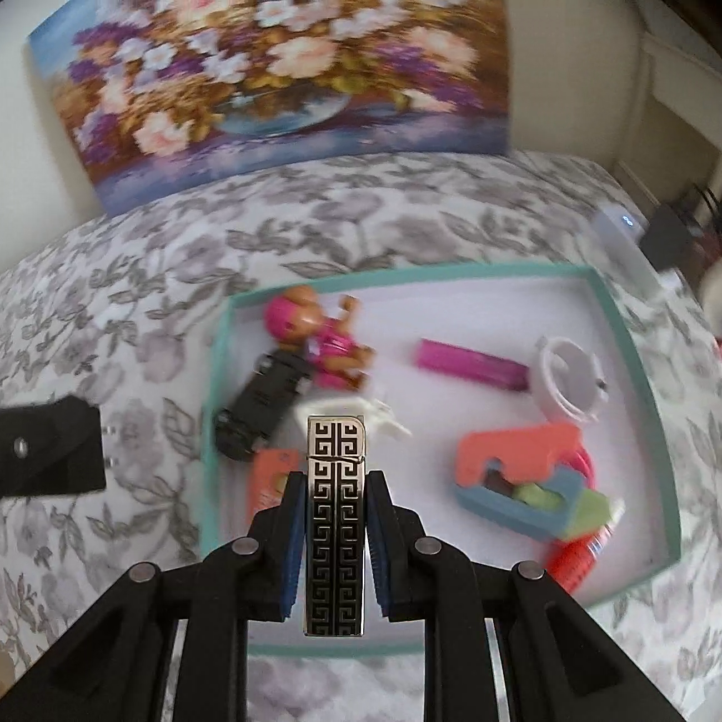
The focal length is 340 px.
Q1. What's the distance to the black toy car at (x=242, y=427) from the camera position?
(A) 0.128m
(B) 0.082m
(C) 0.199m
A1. (C) 0.199m

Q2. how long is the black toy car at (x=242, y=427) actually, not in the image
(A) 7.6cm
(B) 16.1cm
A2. (A) 7.6cm

